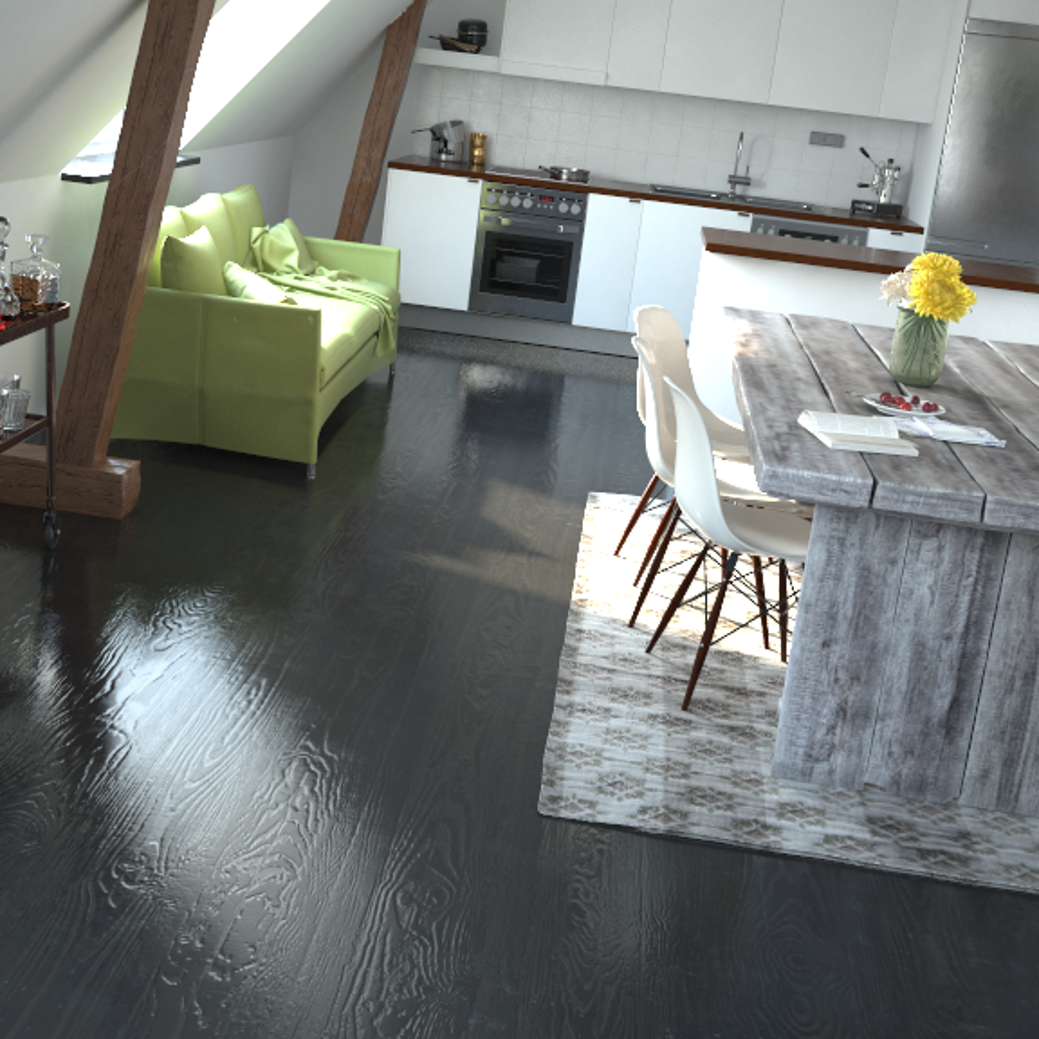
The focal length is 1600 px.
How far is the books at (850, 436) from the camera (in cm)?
365.9
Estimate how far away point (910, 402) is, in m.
4.03
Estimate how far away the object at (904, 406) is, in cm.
403.9
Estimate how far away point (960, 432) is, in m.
3.83
